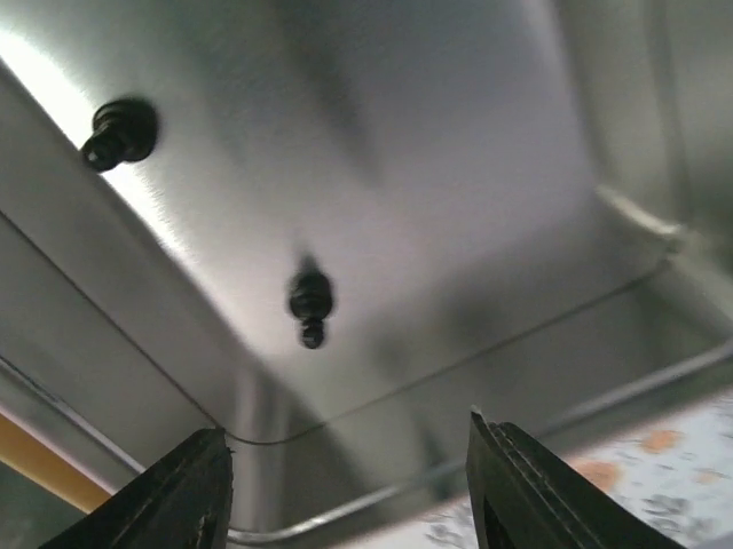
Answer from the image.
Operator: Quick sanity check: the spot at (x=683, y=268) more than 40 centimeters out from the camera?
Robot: No.
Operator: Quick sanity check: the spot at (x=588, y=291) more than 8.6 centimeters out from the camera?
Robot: Yes.
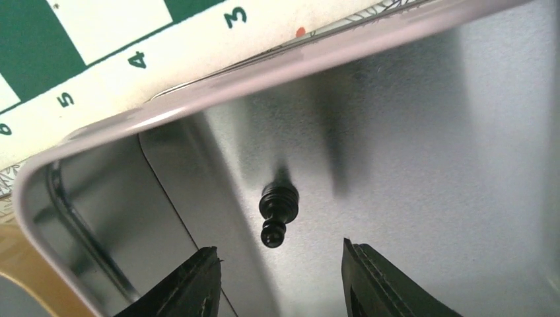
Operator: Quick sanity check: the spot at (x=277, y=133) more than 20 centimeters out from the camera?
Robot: No.
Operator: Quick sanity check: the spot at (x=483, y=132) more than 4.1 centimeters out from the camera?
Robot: Yes.
